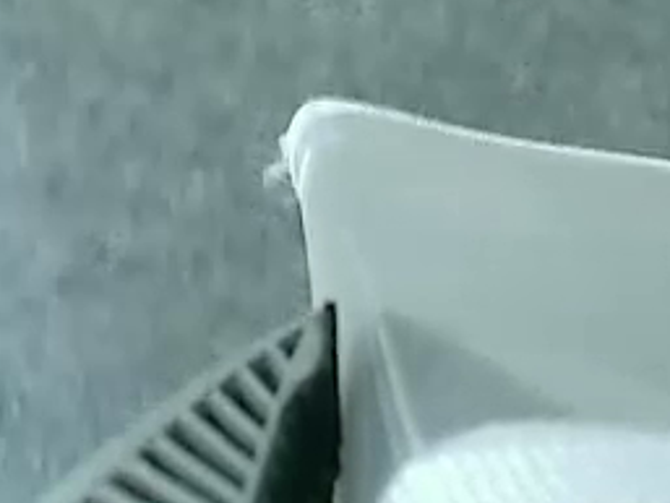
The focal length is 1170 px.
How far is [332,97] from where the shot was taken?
316 millimetres

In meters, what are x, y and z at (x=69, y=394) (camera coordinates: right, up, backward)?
(-0.062, -0.033, -0.287)

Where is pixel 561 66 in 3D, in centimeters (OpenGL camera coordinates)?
(6.2, 5.1, -31.5)

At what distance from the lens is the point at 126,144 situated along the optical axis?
1.028 feet

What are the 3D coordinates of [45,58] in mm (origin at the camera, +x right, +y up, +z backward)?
(-78, 52, -325)

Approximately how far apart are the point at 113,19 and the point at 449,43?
93mm

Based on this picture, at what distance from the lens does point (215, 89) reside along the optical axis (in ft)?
1.044

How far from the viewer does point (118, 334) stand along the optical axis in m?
0.293

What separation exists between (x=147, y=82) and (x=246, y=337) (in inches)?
3.09

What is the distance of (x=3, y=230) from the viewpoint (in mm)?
305

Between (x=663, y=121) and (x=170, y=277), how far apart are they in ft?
0.442

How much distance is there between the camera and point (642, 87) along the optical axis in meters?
0.311

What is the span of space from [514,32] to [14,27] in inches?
5.41

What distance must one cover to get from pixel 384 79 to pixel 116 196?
77 mm

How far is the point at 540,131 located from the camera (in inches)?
12.12

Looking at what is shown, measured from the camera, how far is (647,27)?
319mm

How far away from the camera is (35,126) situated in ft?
1.040
